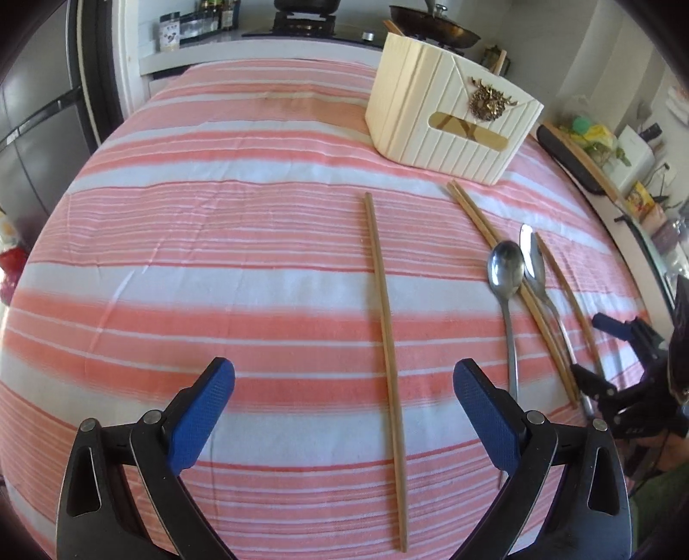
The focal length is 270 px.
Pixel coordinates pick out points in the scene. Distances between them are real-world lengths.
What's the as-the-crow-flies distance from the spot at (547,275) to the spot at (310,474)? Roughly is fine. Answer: about 26 cm
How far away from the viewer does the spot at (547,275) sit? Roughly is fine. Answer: about 20 cm
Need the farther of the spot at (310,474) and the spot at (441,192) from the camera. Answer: the spot at (441,192)
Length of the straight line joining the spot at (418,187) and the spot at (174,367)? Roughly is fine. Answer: about 23 cm
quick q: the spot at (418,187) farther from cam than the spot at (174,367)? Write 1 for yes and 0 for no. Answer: 1
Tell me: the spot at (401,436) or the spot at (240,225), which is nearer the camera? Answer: the spot at (401,436)
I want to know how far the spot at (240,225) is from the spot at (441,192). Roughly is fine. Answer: about 18 cm
